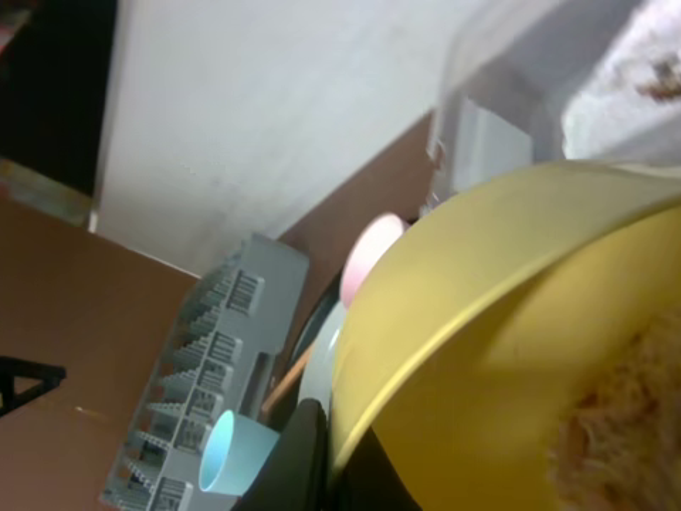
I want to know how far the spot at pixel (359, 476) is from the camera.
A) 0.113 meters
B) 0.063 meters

B

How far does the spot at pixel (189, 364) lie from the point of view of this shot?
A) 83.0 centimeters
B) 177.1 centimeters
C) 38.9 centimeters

A

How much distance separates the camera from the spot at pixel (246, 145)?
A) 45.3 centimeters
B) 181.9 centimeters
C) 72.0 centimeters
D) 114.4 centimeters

C

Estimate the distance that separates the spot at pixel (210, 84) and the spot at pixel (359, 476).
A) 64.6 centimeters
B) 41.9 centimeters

A

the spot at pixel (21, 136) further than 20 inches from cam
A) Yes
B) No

A

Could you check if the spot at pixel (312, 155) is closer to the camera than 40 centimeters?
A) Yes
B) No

B

